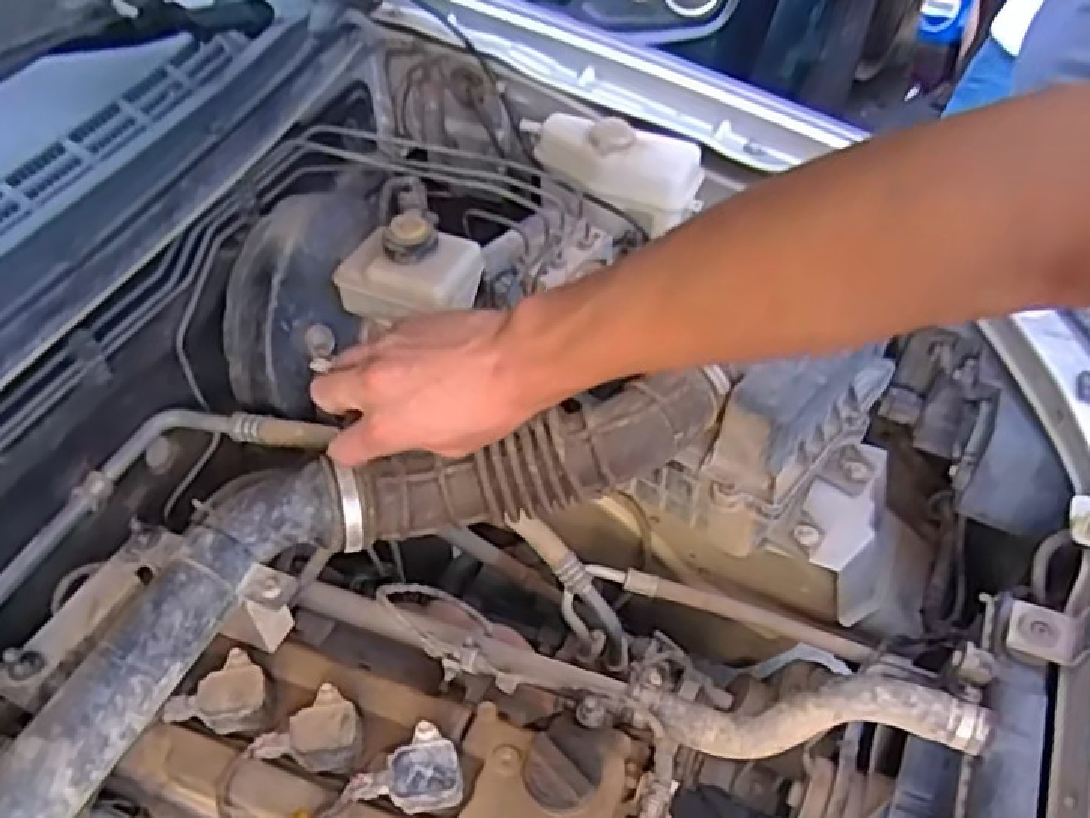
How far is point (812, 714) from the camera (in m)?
0.62
